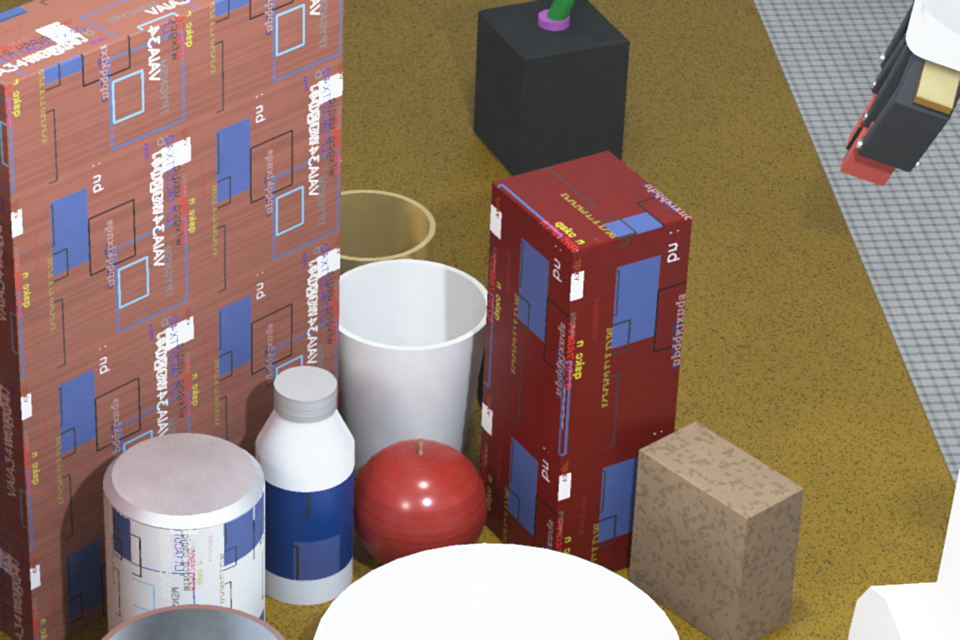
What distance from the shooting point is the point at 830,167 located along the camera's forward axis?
3.355m

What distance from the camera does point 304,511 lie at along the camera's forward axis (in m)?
1.498

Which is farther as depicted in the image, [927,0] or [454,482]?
[454,482]

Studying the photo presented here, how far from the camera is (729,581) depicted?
149.1 cm

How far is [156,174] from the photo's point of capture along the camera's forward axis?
141.3cm

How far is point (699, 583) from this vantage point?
4.951 ft

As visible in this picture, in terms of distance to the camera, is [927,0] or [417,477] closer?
[927,0]

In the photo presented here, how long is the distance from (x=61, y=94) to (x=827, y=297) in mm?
587

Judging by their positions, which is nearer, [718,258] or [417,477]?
[417,477]

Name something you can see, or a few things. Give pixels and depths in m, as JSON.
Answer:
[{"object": "box", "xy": [578, 352], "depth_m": 1.470}, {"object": "cup", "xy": [408, 378], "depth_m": 1.559}]

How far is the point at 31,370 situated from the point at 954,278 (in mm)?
1894

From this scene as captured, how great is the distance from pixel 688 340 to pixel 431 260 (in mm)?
168

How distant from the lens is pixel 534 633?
59.11 inches

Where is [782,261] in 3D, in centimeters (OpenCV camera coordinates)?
(17.7, -3.4, 181.9)

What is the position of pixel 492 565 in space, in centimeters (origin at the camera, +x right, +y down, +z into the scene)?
(0.6, 11.9, 151.2)

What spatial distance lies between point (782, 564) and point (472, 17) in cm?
66.7

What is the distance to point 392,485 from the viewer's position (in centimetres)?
151.9

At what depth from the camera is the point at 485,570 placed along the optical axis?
1512 millimetres
